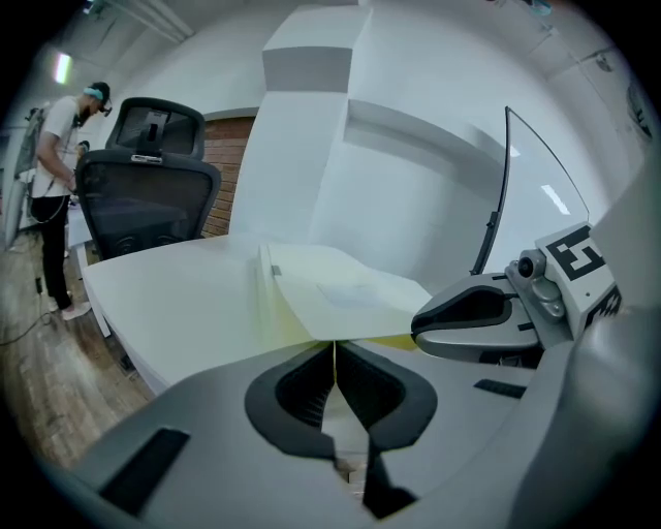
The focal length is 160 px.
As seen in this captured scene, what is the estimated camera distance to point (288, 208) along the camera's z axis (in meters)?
0.62

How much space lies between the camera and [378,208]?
2.456 feet

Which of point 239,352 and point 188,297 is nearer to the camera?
point 239,352

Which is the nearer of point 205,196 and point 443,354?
point 443,354

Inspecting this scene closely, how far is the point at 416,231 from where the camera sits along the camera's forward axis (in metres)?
0.75

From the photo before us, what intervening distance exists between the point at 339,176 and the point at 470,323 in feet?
2.64

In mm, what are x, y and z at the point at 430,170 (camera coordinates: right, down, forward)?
(518, -480, 666)

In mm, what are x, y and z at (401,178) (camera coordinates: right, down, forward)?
(357, -430, 697)

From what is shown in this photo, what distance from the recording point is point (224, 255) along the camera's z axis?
1.153ft

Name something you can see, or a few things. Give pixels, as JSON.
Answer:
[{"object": "slightly lifted cover", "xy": [350, 294]}]

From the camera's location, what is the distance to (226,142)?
28.92 inches

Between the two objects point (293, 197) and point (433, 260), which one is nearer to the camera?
point (293, 197)

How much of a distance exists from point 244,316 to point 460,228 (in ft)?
3.35

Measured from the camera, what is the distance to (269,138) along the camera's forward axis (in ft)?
1.81

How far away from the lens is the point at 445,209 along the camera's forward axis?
70.2 cm

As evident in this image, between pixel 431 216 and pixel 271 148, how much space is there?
84.1cm

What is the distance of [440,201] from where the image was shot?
697 mm

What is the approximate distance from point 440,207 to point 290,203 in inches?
29.70
